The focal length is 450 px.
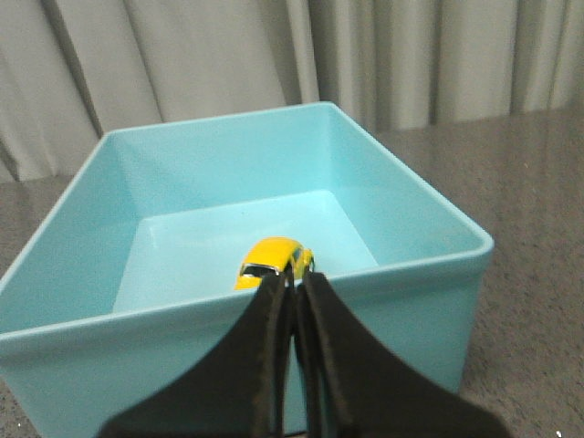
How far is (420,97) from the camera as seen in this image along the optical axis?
0.693 metres

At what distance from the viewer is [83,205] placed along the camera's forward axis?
335 millimetres

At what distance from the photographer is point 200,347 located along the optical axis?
20.4 centimetres

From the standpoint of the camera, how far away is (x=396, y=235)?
1.085 feet

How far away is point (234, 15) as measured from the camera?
59.5 centimetres

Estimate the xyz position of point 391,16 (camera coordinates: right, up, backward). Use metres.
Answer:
(0.145, 0.266, -0.659)

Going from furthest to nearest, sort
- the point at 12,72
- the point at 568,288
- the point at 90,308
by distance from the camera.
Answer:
the point at 12,72 > the point at 568,288 > the point at 90,308

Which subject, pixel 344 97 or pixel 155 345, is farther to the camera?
pixel 344 97

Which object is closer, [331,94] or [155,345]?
[155,345]

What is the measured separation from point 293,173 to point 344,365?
0.437 meters

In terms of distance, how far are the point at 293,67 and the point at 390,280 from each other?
512 mm

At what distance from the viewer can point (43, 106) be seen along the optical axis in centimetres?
60.5

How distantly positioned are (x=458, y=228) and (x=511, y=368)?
10.0 cm

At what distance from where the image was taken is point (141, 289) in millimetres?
376

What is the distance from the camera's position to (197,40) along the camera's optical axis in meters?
0.613

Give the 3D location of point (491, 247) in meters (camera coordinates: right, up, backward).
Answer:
(0.092, -0.023, -0.208)

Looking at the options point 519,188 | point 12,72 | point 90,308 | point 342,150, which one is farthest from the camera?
point 12,72

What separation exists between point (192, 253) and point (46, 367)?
233 mm

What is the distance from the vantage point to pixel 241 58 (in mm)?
623

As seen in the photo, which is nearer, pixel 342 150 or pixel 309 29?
pixel 342 150

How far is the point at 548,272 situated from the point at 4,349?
35.7cm

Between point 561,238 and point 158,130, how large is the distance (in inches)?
15.46

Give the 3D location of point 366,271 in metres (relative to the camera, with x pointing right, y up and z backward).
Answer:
(0.033, -0.033, -0.202)
